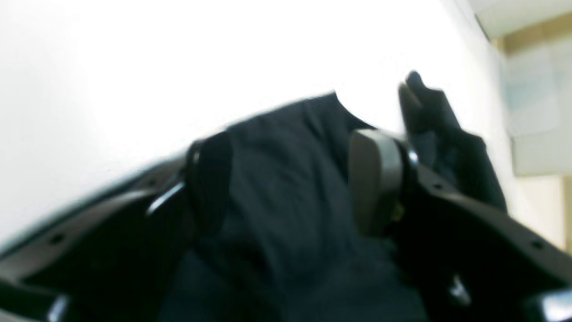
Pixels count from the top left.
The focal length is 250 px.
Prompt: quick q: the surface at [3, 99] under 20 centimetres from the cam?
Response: Yes.

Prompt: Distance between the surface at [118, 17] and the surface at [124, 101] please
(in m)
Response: 0.053 metres.

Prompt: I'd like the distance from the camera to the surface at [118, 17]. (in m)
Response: 0.154 metres.

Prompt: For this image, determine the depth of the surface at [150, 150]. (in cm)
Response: 15.2 centimetres.

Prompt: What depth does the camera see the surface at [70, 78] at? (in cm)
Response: 13.5 centimetres.

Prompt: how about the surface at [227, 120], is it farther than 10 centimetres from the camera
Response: Yes.

